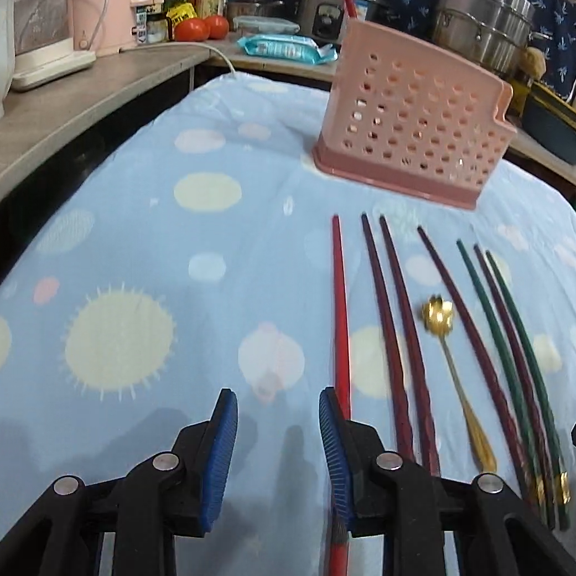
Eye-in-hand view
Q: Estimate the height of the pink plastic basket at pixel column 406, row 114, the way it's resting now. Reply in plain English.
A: In this pose, the height of the pink plastic basket at pixel column 406, row 114 is 13.7 centimetres.
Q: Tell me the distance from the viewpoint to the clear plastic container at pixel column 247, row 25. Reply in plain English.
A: In this image, the depth of the clear plastic container at pixel column 247, row 25 is roughly 58.4 centimetres.
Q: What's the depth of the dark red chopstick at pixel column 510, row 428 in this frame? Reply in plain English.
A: Relative to the camera, the dark red chopstick at pixel column 510, row 428 sits at a depth of 16.4 centimetres.
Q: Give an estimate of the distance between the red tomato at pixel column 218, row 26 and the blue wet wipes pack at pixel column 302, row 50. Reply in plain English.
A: Measured point to point, the red tomato at pixel column 218, row 26 and the blue wet wipes pack at pixel column 302, row 50 are 30.2 centimetres apart.
